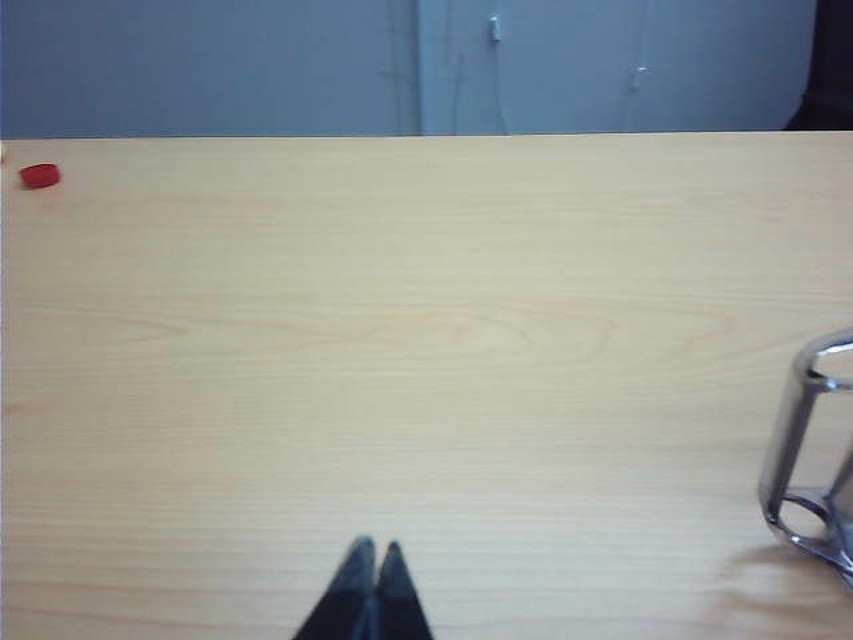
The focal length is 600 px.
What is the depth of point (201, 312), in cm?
39.6
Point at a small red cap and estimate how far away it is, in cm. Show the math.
Position in the image: (41, 176)
Edges: (20, 180), (60, 172)
Apparent span = sqrt((60 - 20)**2 + (180 - 172)**2) = 41 px
True span ~ 3.7 cm
Distance from the camera = focal length * true span / apparent span = 600 * 3.7 / 41 = 54.1 cm
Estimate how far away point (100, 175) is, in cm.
60.7
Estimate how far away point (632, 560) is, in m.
0.24
